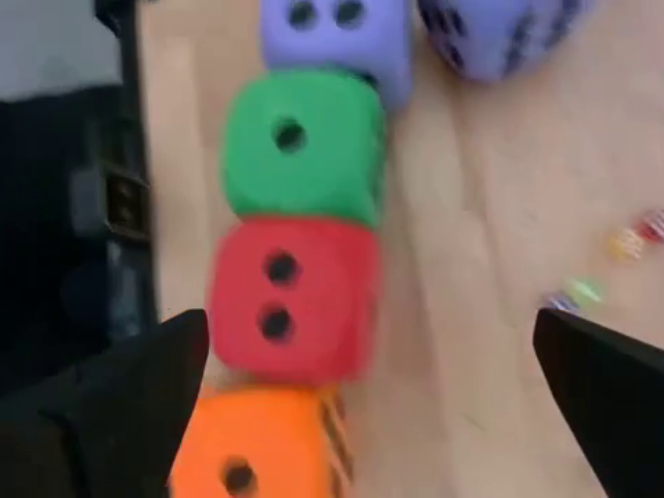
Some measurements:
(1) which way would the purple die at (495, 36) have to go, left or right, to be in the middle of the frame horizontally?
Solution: Left.
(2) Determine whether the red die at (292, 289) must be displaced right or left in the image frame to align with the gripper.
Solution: Right.
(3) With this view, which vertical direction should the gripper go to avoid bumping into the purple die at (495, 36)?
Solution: Down.
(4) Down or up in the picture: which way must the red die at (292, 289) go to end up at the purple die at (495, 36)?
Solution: Up.
